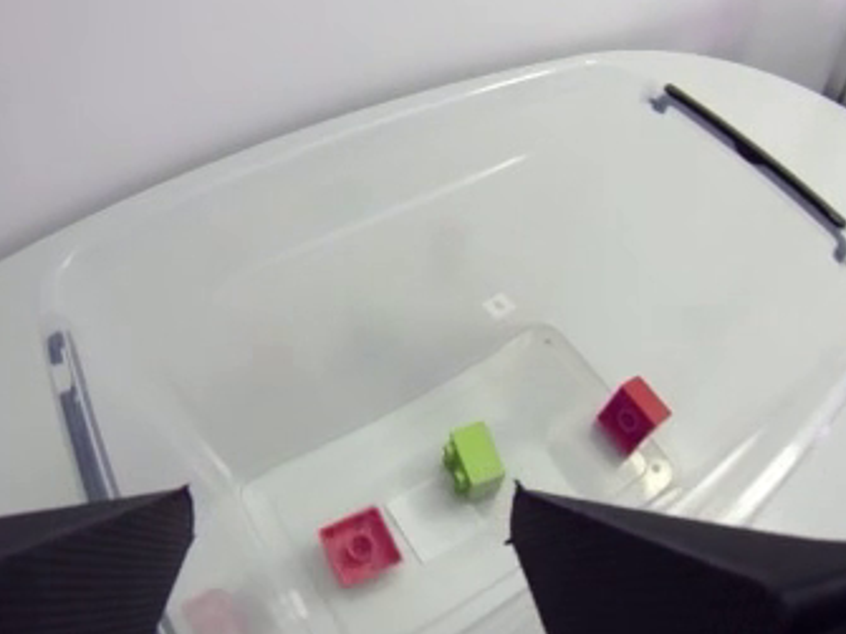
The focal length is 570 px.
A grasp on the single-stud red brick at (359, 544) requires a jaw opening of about 3.4 centimeters.
